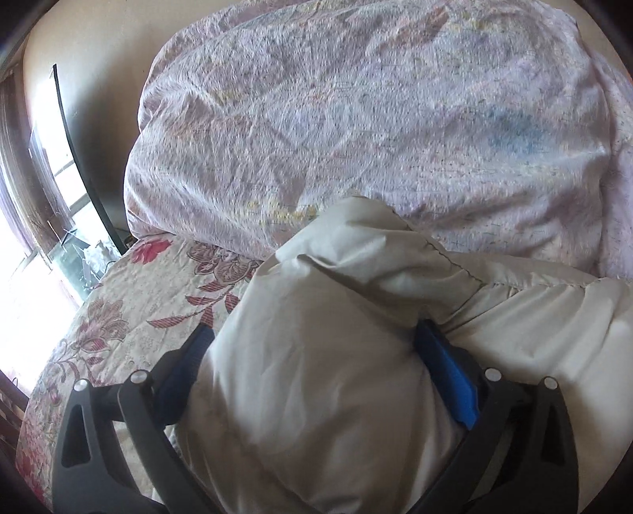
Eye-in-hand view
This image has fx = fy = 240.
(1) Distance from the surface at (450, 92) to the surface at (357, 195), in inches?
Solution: 4.3
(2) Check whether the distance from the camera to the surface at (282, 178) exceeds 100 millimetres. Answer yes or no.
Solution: yes
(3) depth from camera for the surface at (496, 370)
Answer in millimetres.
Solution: 64
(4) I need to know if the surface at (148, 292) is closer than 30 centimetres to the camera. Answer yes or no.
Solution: yes
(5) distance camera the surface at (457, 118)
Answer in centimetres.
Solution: 13.0
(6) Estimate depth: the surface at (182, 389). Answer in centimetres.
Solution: 7.6
